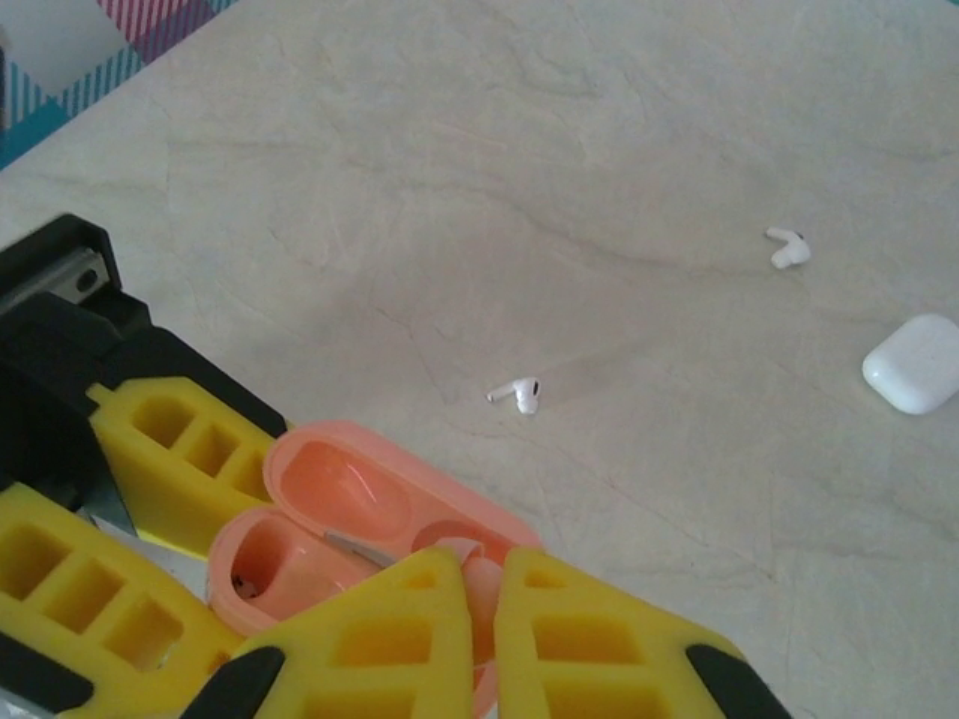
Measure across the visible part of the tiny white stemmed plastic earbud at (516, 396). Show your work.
Physical span ≈ 3.3 cm
Edges: (487, 396), (537, 396)
Apparent span = 537 − 487 = 50 px
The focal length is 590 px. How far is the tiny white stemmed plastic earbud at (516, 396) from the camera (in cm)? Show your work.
Distance = focal length × physical span ÷ apparent span = 590 × 3.3 ÷ 50 = 38.9 cm
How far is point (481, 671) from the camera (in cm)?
8.6
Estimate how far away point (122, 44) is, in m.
0.549
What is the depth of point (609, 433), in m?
0.358
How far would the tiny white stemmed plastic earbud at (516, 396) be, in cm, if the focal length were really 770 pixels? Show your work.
Distance = focal length × physical span ÷ apparent span = 770 × 3.3 ÷ 50 = 50.8 cm
